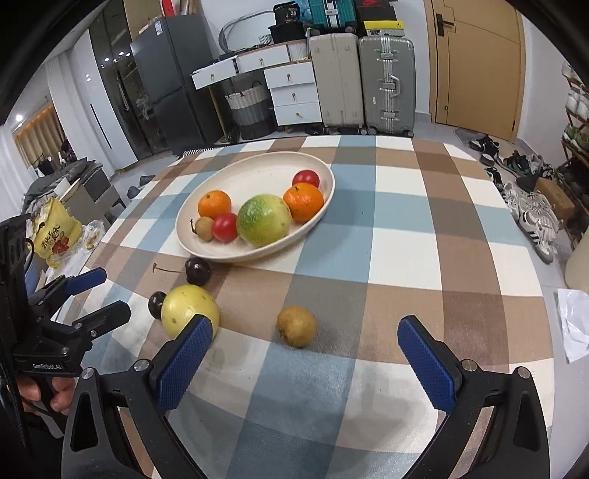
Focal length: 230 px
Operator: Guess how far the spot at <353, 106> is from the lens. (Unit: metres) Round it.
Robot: 1.49
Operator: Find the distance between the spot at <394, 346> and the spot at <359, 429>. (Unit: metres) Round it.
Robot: 0.07
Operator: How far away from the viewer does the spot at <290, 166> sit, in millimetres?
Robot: 359
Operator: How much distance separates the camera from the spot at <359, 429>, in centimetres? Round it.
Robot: 13
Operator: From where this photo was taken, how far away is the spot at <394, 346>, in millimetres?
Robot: 168
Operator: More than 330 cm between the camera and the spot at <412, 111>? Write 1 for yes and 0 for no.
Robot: 0
